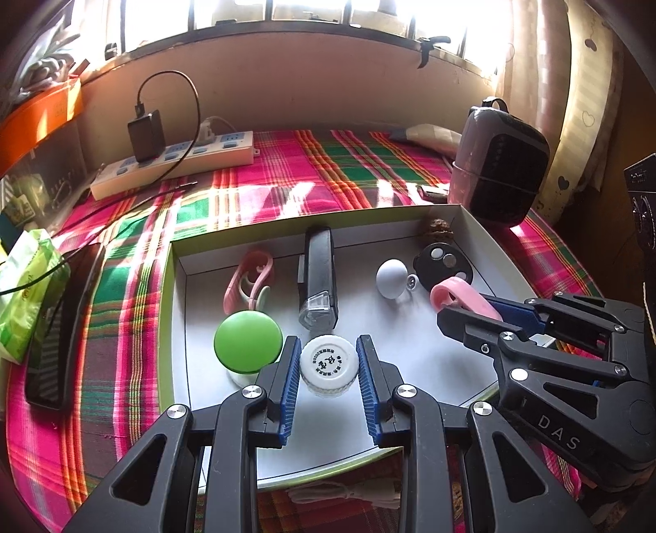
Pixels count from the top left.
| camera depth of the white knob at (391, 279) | 16cm |
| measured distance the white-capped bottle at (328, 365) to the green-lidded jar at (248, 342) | 4cm |
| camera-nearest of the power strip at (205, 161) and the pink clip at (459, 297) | the pink clip |
